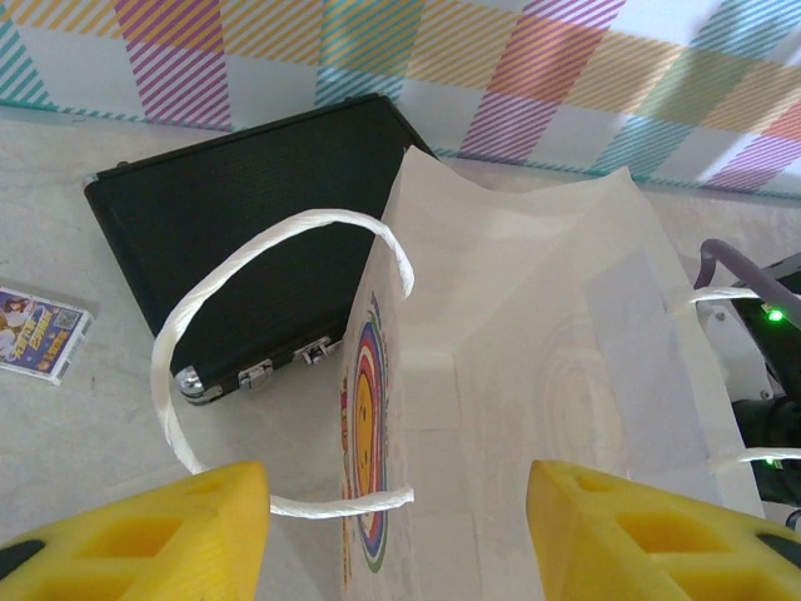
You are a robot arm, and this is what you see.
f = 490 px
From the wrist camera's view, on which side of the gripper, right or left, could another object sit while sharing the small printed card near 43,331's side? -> left
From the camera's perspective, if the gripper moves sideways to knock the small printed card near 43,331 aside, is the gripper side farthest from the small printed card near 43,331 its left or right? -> right
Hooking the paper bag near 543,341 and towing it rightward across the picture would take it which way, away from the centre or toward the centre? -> away from the centre
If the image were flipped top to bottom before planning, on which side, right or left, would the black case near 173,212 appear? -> left
